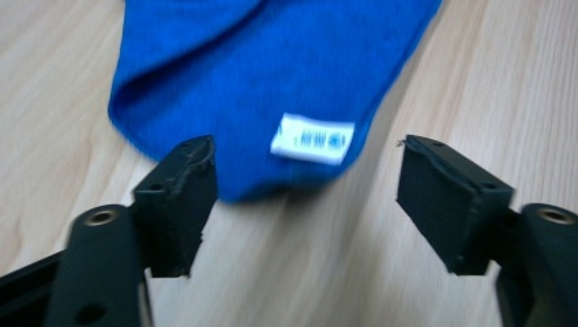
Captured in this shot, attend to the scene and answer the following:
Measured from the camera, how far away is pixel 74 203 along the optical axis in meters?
0.147

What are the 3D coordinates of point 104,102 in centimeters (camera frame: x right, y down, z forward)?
(-10.9, -3.6, 17.3)

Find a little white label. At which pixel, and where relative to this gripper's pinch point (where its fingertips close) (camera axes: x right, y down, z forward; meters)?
(312, 138), offset (0.002, -0.015, 0.035)

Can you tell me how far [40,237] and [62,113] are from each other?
0.073m

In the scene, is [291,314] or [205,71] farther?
[205,71]

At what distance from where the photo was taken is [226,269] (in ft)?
0.420

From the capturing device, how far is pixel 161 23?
191 mm

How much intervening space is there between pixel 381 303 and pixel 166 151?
0.398ft

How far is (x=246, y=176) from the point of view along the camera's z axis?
0.470 ft

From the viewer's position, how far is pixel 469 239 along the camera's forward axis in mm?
72

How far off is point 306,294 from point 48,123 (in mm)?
173

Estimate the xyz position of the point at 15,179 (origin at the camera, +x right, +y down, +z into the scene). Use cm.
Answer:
(-14.5, 0.8, 15.6)

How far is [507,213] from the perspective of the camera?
0.228 ft

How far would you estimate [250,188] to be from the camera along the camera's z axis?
0.140 metres

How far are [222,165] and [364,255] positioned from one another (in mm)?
78

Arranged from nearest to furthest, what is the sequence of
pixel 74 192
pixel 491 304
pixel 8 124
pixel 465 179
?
1. pixel 465 179
2. pixel 491 304
3. pixel 74 192
4. pixel 8 124

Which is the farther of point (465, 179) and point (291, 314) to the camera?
point (291, 314)

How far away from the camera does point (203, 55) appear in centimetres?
17.9
